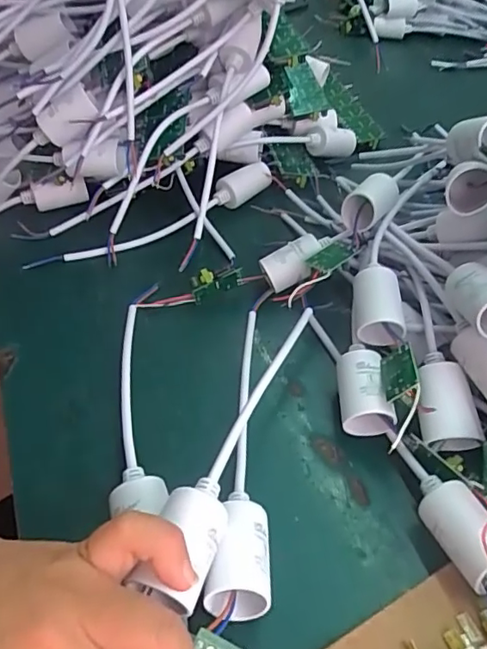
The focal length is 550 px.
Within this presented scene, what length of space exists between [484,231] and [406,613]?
21.3 cm

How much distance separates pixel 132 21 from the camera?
400 mm

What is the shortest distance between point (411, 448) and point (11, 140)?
392mm

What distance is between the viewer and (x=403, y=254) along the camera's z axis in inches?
14.30

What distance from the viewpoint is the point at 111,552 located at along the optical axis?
21.2 centimetres

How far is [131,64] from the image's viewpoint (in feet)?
1.31

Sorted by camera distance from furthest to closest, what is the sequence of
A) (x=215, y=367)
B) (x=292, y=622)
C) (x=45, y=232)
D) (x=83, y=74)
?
(x=45, y=232)
(x=83, y=74)
(x=215, y=367)
(x=292, y=622)

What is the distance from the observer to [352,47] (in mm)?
759

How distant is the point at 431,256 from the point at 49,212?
31.1cm

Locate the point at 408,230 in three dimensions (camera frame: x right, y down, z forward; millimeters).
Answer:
(114, -66, 374)

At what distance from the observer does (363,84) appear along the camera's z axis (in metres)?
0.77

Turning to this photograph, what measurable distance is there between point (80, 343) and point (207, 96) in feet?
0.72

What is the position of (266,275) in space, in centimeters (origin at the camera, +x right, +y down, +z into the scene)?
(1.6, -3.5, 38.6)

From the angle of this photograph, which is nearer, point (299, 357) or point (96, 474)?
point (96, 474)

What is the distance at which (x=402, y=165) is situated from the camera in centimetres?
42.1

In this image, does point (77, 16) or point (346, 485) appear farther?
point (77, 16)

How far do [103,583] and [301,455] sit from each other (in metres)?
0.13

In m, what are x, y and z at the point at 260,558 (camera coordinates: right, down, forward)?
(0.008, 0.102, 0.246)

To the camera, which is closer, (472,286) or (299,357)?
(472,286)

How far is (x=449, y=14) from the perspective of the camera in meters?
0.71

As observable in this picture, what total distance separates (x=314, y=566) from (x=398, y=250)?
0.21m

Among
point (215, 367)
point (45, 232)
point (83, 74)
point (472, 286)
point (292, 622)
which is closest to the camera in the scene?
point (292, 622)

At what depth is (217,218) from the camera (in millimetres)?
458
